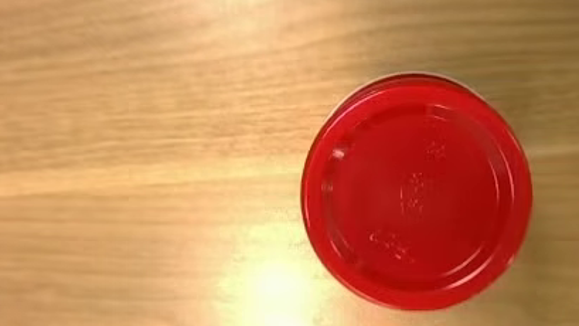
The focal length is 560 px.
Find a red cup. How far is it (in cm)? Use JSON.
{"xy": [416, 179], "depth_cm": 14.8}
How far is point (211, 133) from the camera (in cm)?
26.3
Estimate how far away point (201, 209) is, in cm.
26.8
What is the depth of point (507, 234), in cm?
15.0
